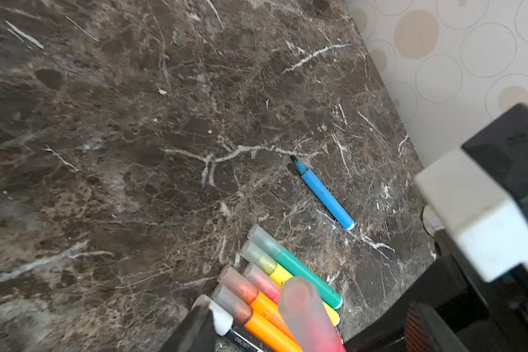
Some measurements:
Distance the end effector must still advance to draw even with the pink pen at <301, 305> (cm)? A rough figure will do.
The pink pen at <301, 305> is 2 centimetres ahead.
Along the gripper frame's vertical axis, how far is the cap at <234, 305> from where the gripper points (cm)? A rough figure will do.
Move the gripper 15 centimetres down.
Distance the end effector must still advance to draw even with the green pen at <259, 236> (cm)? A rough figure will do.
The green pen at <259, 236> is 18 centimetres ahead.
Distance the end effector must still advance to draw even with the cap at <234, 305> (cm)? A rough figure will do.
The cap at <234, 305> is 12 centimetres ahead.
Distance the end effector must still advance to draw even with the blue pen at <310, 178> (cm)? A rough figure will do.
The blue pen at <310, 178> is 28 centimetres ahead.
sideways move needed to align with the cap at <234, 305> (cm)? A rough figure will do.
About 6 centimetres left.
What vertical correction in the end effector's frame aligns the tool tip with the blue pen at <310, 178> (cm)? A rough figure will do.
Move 13 centimetres down.
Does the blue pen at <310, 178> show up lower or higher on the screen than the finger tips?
The blue pen at <310, 178> is higher in the picture.
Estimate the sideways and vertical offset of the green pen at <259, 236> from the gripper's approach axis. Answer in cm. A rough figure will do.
Shift 5 centimetres left and 13 centimetres down.
